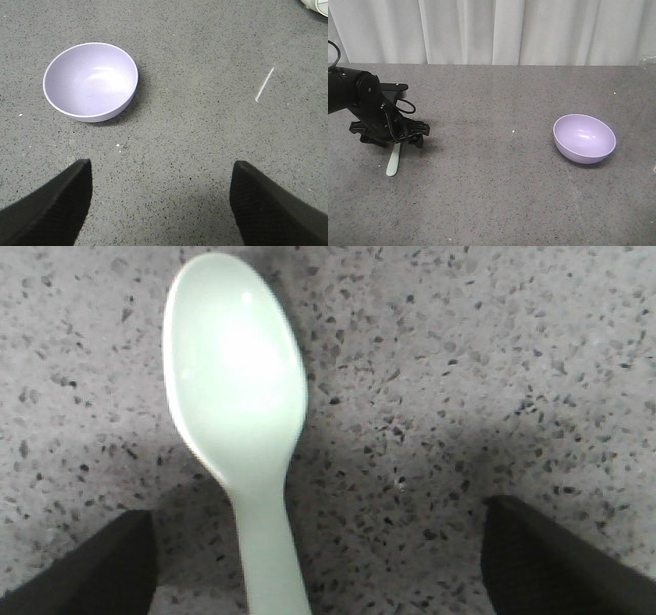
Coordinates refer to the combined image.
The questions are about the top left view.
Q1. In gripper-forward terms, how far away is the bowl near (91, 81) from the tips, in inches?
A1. 12.1 inches.

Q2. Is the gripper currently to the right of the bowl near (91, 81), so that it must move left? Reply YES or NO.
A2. YES.

